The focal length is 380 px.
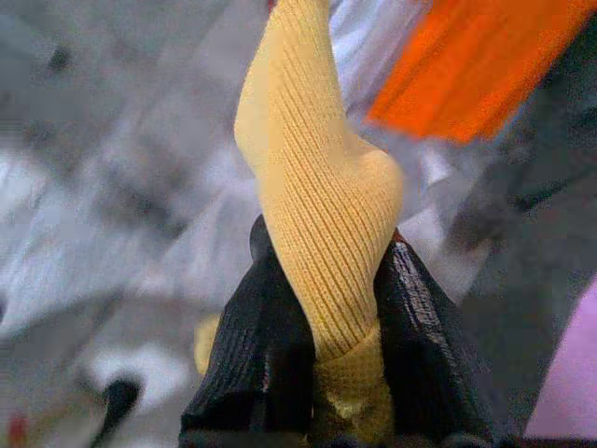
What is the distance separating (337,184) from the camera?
64 mm

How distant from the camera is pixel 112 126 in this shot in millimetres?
909

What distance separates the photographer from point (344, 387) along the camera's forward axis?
6.0 centimetres

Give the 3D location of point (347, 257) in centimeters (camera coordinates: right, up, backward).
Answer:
(0.8, -0.6, -6.1)

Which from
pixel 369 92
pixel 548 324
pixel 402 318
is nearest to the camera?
pixel 402 318

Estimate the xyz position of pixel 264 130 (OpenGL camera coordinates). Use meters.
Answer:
(-0.006, 0.016, -0.069)

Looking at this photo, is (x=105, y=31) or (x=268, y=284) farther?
(x=105, y=31)

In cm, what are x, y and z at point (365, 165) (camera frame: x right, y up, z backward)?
(1.2, 1.0, -7.0)

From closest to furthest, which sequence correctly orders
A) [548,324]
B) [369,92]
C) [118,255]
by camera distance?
[548,324]
[118,255]
[369,92]

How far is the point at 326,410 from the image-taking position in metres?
0.062

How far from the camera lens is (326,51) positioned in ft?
0.236

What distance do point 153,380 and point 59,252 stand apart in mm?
324

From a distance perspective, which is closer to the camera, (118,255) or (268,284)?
(268,284)

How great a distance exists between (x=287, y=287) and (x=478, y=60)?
3.246ft

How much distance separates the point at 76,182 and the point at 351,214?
93.4 cm

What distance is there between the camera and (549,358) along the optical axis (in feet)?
1.838

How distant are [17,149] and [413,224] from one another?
0.976 meters

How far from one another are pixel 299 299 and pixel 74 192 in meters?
0.922

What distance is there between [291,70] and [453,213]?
112.4 cm

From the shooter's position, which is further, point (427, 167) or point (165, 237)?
point (427, 167)

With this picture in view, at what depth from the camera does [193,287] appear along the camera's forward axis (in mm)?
822

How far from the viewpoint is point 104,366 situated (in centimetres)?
72.3

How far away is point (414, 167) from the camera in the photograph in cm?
112.1
